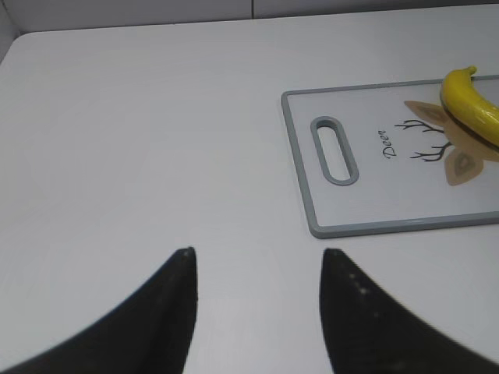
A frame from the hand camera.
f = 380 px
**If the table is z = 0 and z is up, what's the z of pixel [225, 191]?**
0 millimetres

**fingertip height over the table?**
226 millimetres

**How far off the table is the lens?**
339 millimetres

